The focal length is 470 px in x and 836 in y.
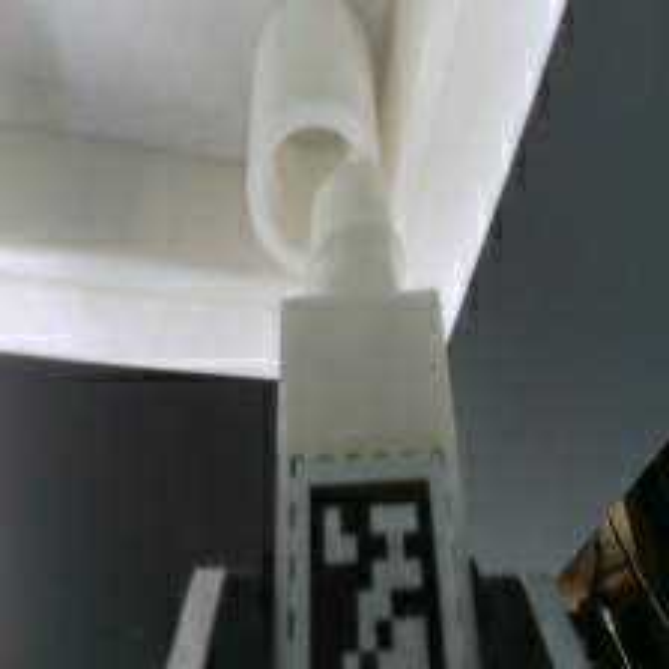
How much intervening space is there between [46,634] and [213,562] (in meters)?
0.144

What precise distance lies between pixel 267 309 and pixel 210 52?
0.041 m

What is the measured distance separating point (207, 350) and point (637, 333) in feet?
0.580

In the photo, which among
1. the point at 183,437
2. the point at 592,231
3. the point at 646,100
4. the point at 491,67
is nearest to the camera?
the point at 491,67

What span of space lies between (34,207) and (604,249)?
0.185m

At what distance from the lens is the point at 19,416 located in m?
0.206

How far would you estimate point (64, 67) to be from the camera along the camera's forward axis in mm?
124

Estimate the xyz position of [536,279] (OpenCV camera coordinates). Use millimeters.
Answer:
(75, -11, 181)

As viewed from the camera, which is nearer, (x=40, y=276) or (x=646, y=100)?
(x=40, y=276)

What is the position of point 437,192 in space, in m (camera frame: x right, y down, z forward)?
(0.025, -0.019, 0.118)

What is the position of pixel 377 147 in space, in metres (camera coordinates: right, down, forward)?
(0.009, -0.024, 0.111)

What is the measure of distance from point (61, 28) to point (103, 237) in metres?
0.031

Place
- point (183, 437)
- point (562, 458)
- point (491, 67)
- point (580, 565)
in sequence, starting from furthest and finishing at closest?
point (580, 565) > point (562, 458) > point (183, 437) > point (491, 67)

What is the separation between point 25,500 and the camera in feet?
0.791

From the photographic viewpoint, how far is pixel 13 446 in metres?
0.217

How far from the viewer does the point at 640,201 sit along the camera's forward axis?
16.5cm

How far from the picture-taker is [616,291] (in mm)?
188

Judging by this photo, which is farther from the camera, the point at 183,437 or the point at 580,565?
the point at 580,565

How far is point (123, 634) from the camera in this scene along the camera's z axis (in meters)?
0.340

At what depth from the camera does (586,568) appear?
2.073m

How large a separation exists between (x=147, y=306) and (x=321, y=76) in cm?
6.1

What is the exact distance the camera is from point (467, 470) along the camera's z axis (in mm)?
250

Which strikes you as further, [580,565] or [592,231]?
[580,565]
